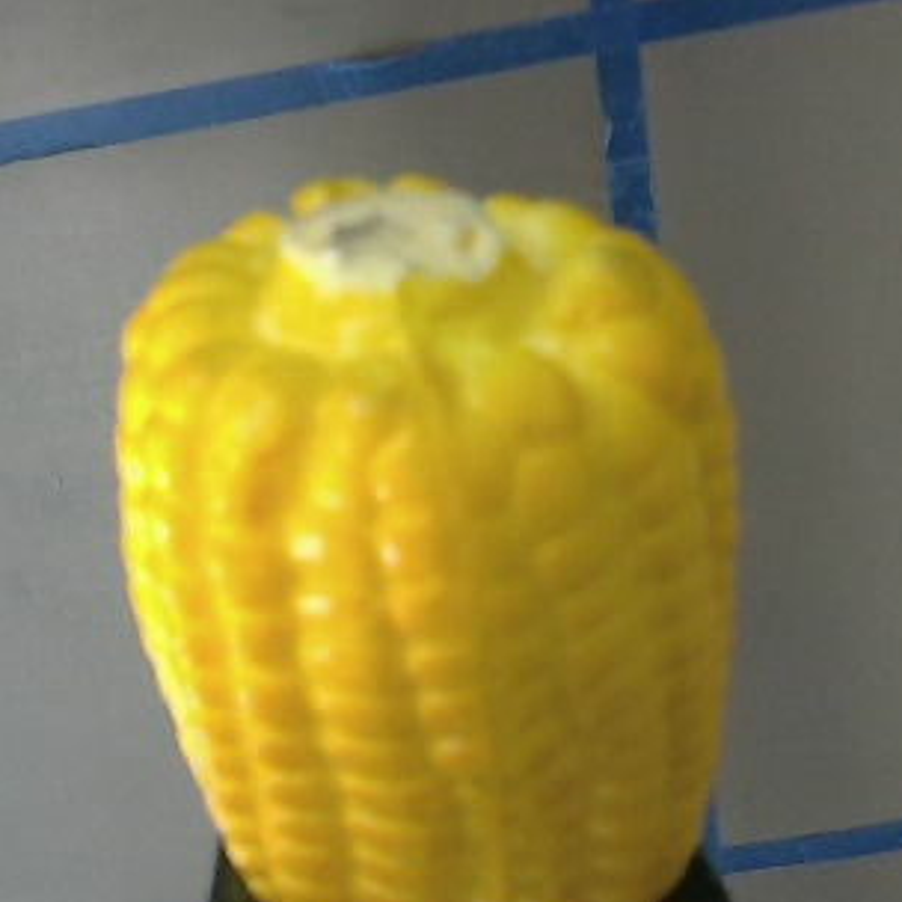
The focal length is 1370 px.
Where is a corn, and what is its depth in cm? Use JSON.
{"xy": [431, 473], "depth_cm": 10.4}
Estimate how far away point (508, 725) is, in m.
0.111
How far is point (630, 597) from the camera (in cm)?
11.2
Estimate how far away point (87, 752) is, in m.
0.365
